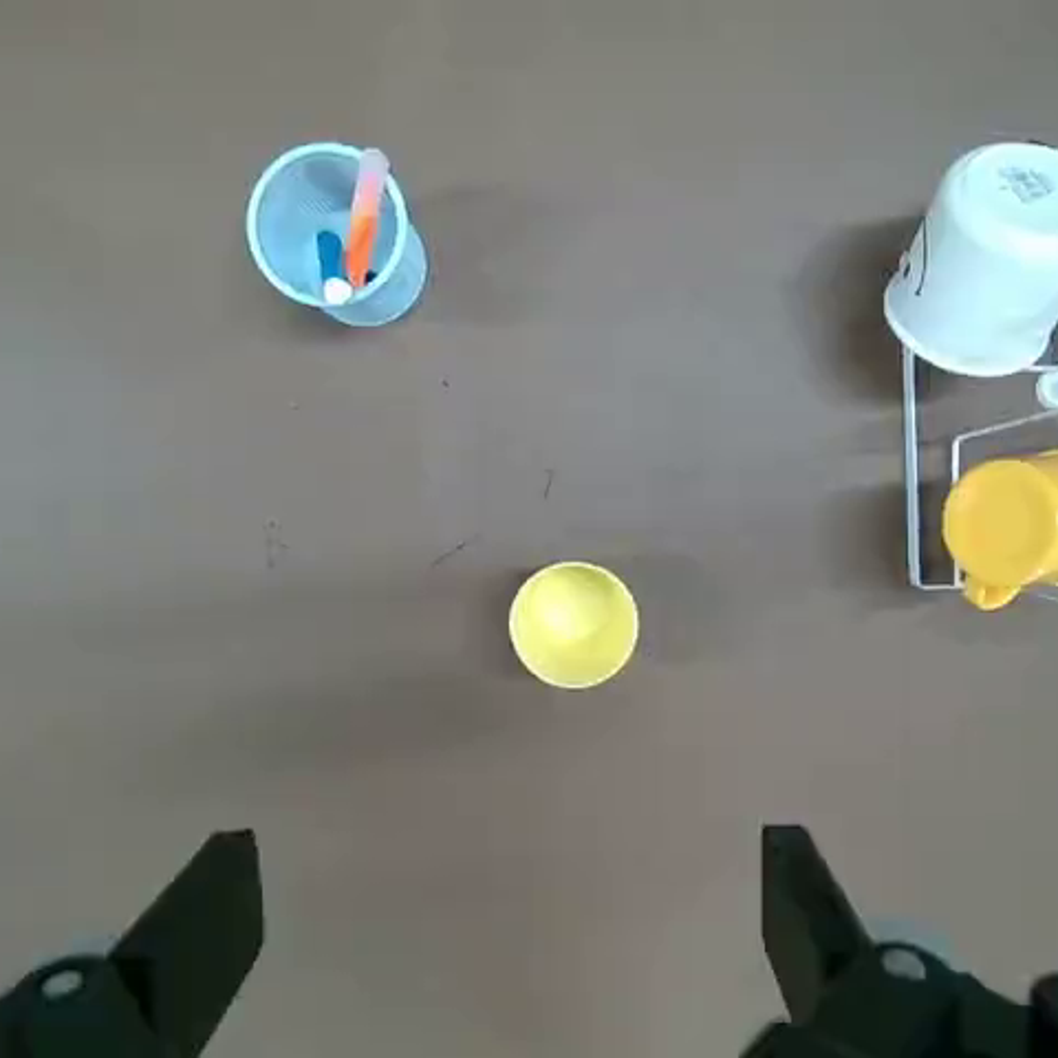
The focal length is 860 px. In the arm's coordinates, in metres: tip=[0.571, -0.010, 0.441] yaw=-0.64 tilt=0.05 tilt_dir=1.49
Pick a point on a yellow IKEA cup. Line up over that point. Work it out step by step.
Yellow IKEA cup: at (1054, 516)
Where the gripper would land: (569, 572)
Gap right in the picture ≈ 0.243 m
Gap up in the picture ≈ 0.039 m
Picture right, in the arm's axes = (cos(yaw), sin(yaw)) = (cos(-0.64), sin(-0.64)) = (0.802, -0.597)
Picture up, in the arm's axes = (-sin(yaw), cos(yaw)) = (0.597, 0.802)
Move = gap right × picture right + gap up × picture up = 0.243 × (0.802, -0.597) + 0.039 × (0.597, 0.802) = (0.218, -0.114) m
Target = tip + move = (0.571, -0.010) + (0.218, -0.114) = (0.789, -0.124) m
Distance to move = √(0.218² + (-0.114)²) = 0.246 m
Lined up before the move (within 0.02 m)? 0.246 ≥ 0.02, so no
